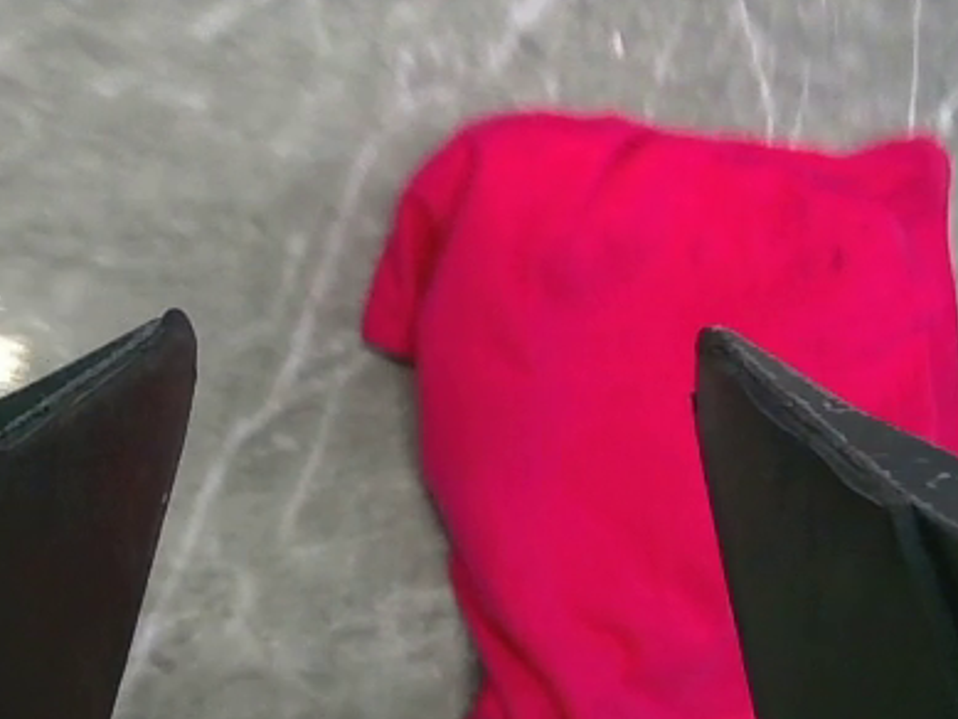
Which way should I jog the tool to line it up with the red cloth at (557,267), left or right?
right
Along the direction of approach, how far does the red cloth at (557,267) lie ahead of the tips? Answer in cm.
13.9
